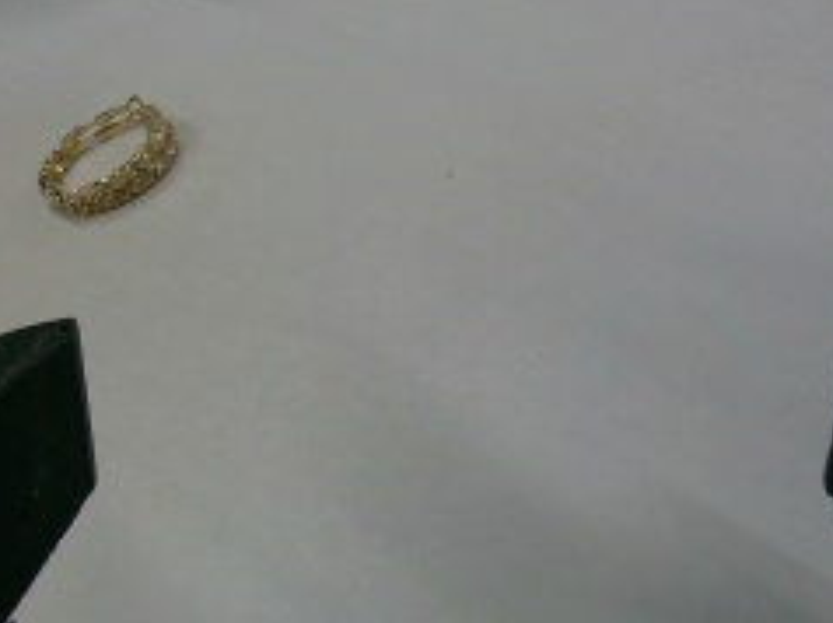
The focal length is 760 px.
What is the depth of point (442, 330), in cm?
16.5
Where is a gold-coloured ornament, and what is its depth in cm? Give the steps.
Location: (103, 194)
Edge pixels: (47, 195), (170, 127)
Apparent size = √((170 - 47)² + (195 - 127)²) = 141 px
Actual size ≈ 4.3 cm
Depth = focal length · actual size / apparent size = 760 · 4.3 / 141 = 23.2 cm
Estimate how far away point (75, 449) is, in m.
0.085
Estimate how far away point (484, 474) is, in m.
0.140
